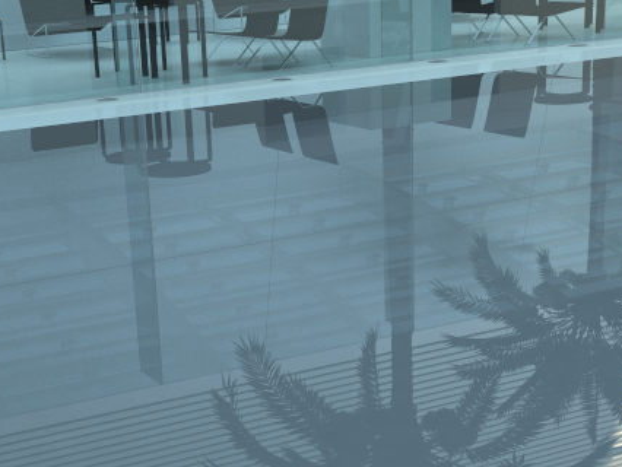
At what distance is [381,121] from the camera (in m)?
9.26

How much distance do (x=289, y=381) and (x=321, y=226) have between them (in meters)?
2.16

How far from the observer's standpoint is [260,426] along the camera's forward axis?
360cm

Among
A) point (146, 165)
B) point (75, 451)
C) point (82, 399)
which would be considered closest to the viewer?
point (75, 451)

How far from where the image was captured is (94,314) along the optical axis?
15.7 ft

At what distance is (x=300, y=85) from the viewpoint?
37.7 feet

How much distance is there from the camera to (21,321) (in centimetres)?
471

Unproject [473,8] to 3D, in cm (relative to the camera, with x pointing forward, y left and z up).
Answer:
(1292, -157, 218)

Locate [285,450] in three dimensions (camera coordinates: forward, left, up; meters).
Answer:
(3.43, 0.07, -0.59)

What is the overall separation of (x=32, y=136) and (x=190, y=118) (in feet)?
4.07

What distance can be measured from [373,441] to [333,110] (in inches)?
263

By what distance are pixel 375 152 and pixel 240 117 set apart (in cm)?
208

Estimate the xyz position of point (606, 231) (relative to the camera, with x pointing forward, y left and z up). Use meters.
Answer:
(5.75, -1.29, 0.00)

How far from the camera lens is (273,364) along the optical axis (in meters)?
4.14

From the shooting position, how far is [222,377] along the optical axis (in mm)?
4026

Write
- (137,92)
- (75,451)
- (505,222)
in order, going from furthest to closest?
(137,92)
(505,222)
(75,451)

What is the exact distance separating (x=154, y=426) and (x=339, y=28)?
8960 millimetres

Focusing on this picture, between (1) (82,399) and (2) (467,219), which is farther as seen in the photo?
(2) (467,219)

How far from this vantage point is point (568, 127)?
860 cm

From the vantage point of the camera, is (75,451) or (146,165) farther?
(146,165)

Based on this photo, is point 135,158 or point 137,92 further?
point 137,92

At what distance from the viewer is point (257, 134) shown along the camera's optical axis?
8.94m

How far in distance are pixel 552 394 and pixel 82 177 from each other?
4.45m
